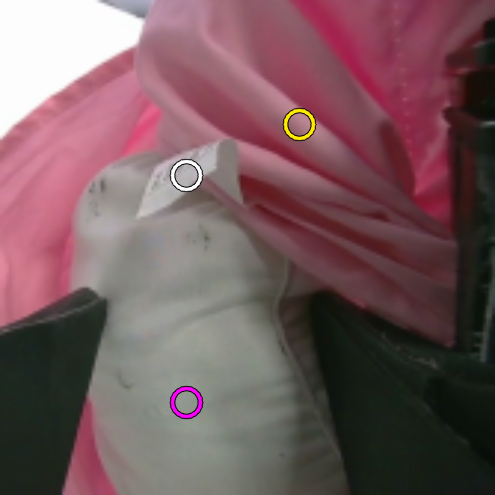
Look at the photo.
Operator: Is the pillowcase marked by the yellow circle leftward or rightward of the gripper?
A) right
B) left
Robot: A)
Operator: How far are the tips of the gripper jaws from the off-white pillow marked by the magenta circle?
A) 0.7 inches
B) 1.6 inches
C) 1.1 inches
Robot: B)
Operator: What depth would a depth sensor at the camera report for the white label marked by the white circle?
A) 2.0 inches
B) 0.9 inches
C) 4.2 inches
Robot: C)
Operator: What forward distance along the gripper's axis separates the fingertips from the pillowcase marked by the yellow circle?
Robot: 0.6 inches
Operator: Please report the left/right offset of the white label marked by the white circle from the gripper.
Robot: 0.2 inches to the left
